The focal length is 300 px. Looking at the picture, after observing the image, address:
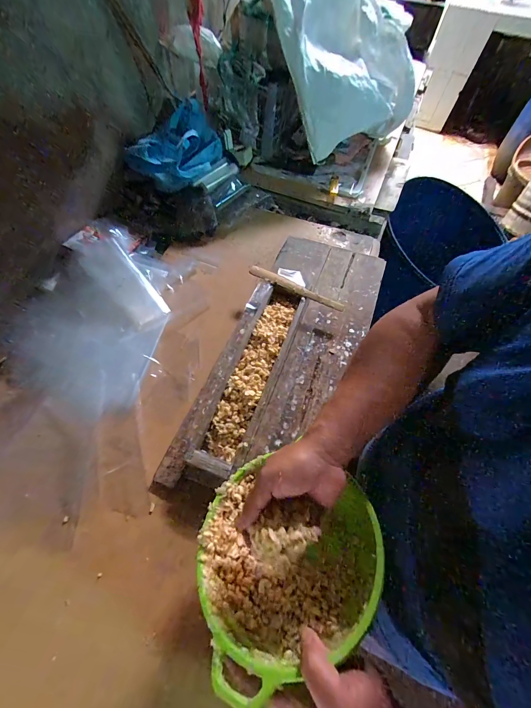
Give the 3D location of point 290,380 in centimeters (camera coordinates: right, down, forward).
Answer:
(4.9, 4.7, 60.0)

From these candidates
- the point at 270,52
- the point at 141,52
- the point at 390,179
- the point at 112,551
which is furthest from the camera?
the point at 390,179

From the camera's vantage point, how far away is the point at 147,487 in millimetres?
518

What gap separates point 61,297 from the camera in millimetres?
635

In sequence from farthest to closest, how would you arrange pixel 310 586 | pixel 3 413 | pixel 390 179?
pixel 390 179 → pixel 3 413 → pixel 310 586

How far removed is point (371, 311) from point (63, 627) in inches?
28.52

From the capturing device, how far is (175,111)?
710mm

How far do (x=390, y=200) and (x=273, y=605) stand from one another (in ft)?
3.33

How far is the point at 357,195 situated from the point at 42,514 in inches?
40.04

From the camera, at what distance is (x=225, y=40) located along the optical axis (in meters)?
0.70

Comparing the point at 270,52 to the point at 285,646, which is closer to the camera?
the point at 285,646

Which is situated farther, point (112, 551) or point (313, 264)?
point (313, 264)

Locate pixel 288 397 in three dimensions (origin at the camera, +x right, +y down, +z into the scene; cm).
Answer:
(4.4, 7.8, 58.1)

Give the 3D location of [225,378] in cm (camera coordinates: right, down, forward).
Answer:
(-7.4, 4.0, 56.3)

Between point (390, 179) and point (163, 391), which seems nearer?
point (163, 391)

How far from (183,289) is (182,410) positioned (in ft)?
0.97

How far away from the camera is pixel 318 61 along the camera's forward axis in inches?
27.79

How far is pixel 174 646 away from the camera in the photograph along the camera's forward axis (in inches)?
17.27

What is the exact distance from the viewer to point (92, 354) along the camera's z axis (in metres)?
0.59

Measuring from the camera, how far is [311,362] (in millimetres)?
617

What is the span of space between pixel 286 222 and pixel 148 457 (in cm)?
67.8

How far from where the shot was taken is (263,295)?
647 millimetres

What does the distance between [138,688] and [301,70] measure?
120.5cm
